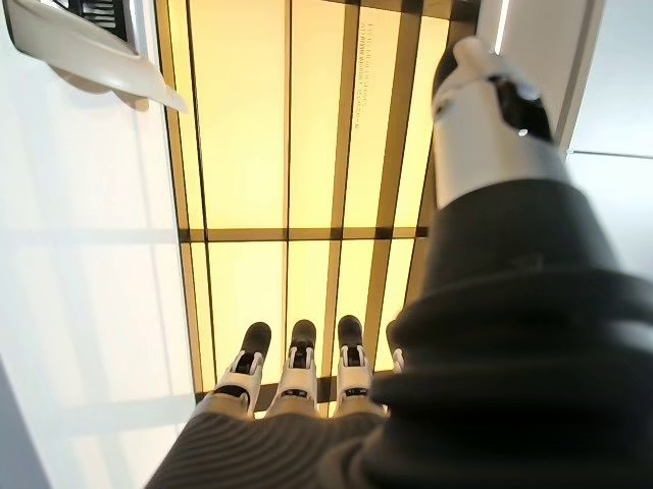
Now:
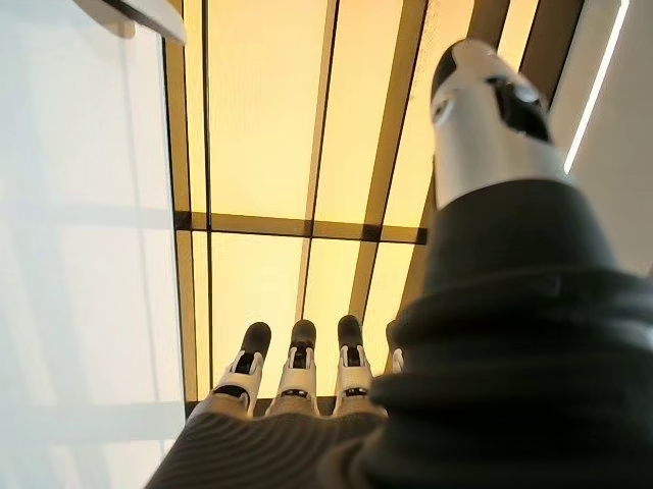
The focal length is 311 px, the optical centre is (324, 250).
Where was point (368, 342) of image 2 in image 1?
hidden
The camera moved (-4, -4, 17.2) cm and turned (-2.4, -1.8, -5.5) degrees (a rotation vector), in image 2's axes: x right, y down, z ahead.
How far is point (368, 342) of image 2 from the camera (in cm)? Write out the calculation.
Match in image 1: hidden, so can't triangulate
Depth ≈ 85.3 cm
